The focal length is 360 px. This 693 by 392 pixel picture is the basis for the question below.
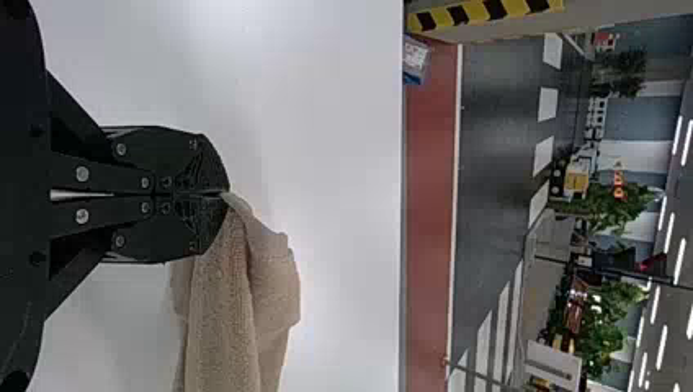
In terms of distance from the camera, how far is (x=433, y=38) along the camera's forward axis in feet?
7.819

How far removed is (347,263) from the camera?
0.480 meters

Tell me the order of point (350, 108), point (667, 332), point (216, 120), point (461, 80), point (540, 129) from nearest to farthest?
point (216, 120) → point (350, 108) → point (461, 80) → point (540, 129) → point (667, 332)

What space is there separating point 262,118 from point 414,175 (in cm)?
213.9

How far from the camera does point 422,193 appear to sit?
2549 millimetres

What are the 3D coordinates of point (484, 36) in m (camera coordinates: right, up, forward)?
(0.929, 1.065, 2.371)

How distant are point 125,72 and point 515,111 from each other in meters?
5.062

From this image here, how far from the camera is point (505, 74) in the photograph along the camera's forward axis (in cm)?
400.4

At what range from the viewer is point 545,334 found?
28.991 feet

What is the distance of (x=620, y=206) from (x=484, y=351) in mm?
5181

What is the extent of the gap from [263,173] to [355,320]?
274mm

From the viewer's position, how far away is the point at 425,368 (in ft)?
9.921

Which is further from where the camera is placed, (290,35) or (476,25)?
(476,25)

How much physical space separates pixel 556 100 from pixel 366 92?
832.7cm

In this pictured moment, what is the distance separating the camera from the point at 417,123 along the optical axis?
2.351 m

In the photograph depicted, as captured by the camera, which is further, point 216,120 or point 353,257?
point 353,257

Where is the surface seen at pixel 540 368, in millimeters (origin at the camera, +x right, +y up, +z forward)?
(3637, -3274, 6595)

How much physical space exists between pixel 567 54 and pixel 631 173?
741.2 centimetres

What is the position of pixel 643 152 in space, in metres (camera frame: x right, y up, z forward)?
(10.561, 1.493, 12.483)

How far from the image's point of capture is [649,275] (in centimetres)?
519.5

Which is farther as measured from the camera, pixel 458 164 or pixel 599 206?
pixel 599 206

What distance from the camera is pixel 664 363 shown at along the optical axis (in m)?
8.610

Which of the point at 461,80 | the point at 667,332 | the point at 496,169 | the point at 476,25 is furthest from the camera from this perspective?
the point at 667,332
